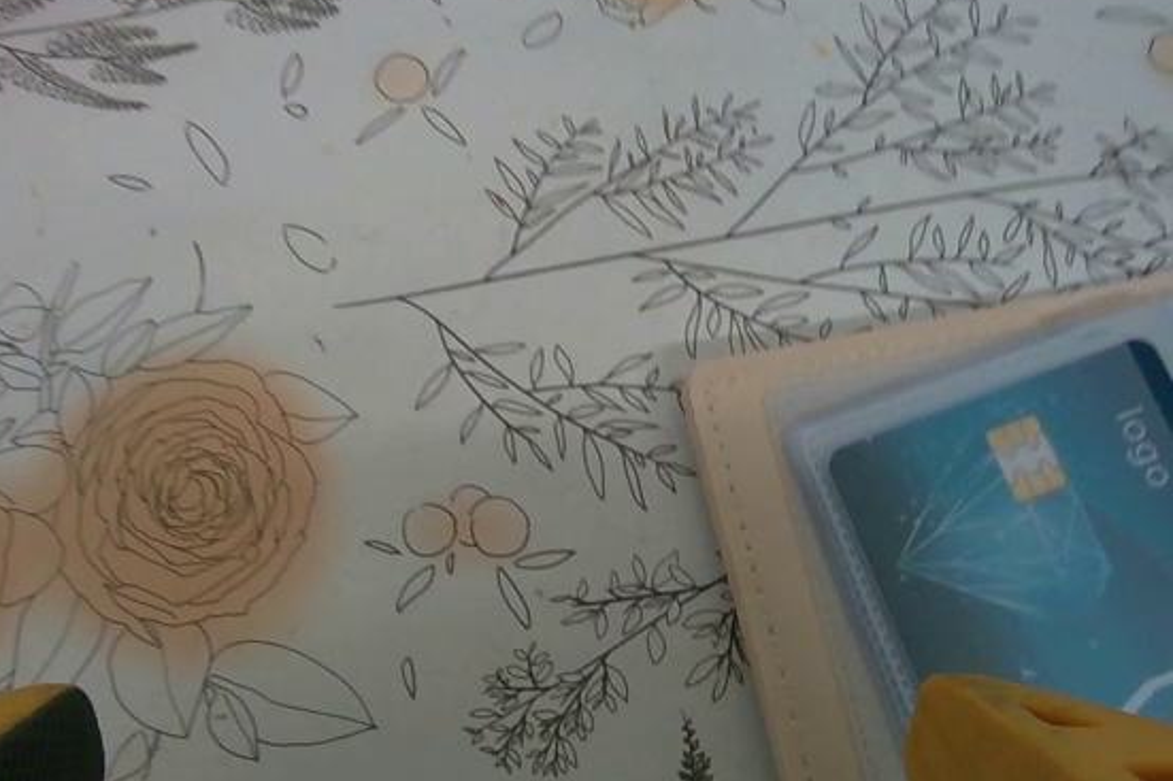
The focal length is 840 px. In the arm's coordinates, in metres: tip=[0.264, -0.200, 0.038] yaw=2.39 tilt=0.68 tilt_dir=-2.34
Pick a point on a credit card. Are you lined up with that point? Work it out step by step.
Credit card: pixel (1016, 518)
Going straight down, the gripper lands at: (497, 696)
Error right in the image ≈ 0.074 m
Error up in the image ≈ 0.024 m
Image right, in the arm's axes = (cos(yaw), sin(yaw)) = (cos(2.39), sin(2.39)) = (-0.731, 0.683)
Image up, in the arm's axes = (-sin(yaw), cos(yaw)) = (-0.683, -0.731)
Move = error right × image right + error up × image up = 0.074 × (-0.731, 0.683) + 0.024 × (-0.683, -0.731) = (-0.070, 0.033) m
New position = tip + move = (0.264, -0.200) + (-0.070, 0.033) = (0.194, -0.167) m
Distance to move = √((-0.070)² + 0.033²) = 0.077 m
Lined up (within 0.02 m)? 0.077 ≥ 0.02, so no
